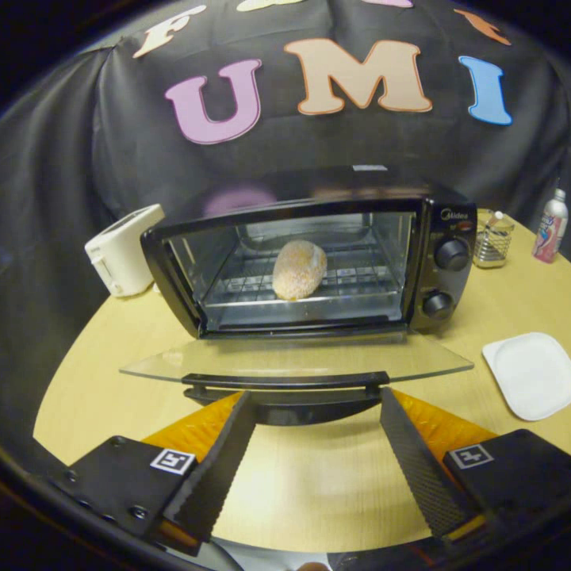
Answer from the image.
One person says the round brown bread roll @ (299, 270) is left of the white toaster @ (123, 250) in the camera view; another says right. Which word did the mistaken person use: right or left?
left
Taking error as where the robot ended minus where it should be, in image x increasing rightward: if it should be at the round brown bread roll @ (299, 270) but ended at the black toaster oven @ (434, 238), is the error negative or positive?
positive
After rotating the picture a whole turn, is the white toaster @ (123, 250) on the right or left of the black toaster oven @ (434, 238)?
left
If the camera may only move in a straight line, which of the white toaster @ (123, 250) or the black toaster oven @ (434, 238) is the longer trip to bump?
the white toaster
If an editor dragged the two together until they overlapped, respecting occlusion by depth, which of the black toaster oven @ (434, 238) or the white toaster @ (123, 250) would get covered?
the white toaster
